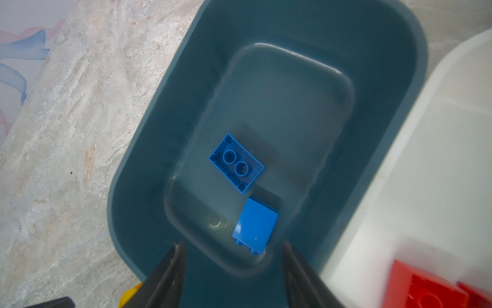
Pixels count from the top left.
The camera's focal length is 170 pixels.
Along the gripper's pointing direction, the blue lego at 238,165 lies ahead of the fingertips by 82 mm.
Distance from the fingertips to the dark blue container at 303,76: 164 mm.
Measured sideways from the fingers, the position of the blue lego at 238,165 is 6 mm right.
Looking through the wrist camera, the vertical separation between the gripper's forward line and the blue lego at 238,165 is 4 mm up.
